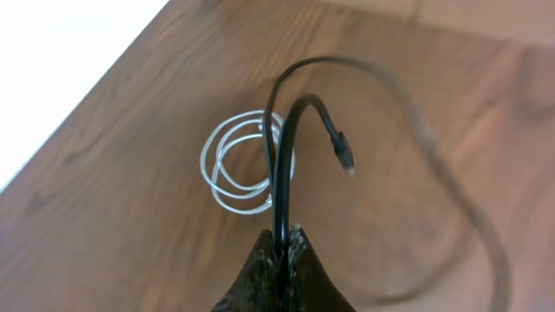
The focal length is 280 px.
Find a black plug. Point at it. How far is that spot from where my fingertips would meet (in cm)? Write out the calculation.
Where the fingertips would meet: pixel (274, 258), depth ~ 9.5 cm
Black plug: pixel (342, 147), depth ~ 30.1 cm
Ahead = object depth - fingertip depth = 30.1 - 9.5 = 20.6 cm
Right of the fingertips ~ 7.2 cm
Down from the fingertips ~ -4.2 cm
Total distance = sqrt(ahead**2 + right**2 + down**2) = sqrt(20.6**2 + 7.2**2 + (-4.2)**2) = 22.2 cm
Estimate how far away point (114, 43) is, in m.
0.459
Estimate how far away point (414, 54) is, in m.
0.332
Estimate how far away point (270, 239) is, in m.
0.088
